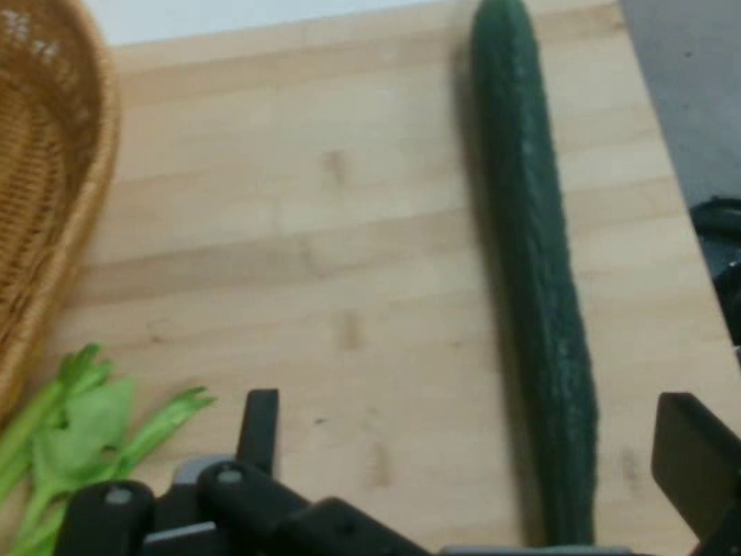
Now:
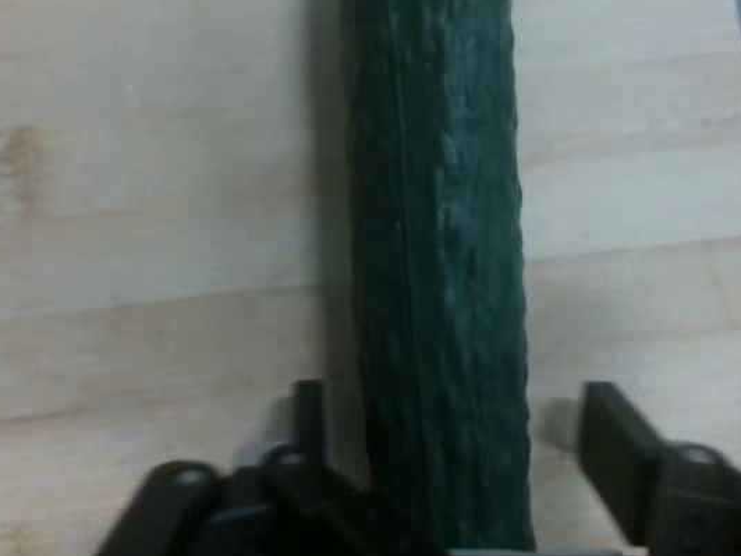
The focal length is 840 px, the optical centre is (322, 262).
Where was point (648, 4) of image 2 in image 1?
[603, 86]
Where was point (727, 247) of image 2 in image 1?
[652, 183]
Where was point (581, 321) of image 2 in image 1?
[589, 217]
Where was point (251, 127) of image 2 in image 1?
[433, 145]
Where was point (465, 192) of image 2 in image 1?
[534, 150]
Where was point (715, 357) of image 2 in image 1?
[652, 229]
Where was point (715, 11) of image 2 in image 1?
[634, 87]
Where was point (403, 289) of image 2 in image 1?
[512, 189]
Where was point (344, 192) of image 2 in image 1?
[477, 169]
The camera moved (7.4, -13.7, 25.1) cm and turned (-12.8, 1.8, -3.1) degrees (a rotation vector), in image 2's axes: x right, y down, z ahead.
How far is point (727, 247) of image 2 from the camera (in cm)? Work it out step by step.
Same point in image 1: (652, 183)
Lens distortion: small
With the camera's turn undone = (652, 183) rotated by (12.8, -1.8, 3.1) degrees = (645, 7)
Parallax in y = 7 - 247 = -240 px
Pixels from centre = 7 - 262 = -255 px
Depth = (focal length * move down - pixels from centre * move ahead) / parallax = (840 * (-13.7) - (-255) * 25.1) / (-240) = (-11508 - (-6400.5)) / (-240) = -5107.5 / (-240) = 21.3 cm
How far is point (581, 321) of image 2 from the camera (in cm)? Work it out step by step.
Same point in image 1: (589, 217)
Lens distortion: small
With the camera's turn undone = (589, 217) rotated by (12.8, -1.8, 3.1) degrees = (576, 39)
Parallax in y = 39 - 321 = -282 px
Pixels from centre = 39 - 262 = -223 px
Depth = (focal length * move down - pixels from centre * move ahead) / parallax = (840 * (-13.7) - (-223) * 25.1) / (-282) = (-11508 - (-5597.3)) / (-282) = -5910.7 / (-282) = 21.0 cm
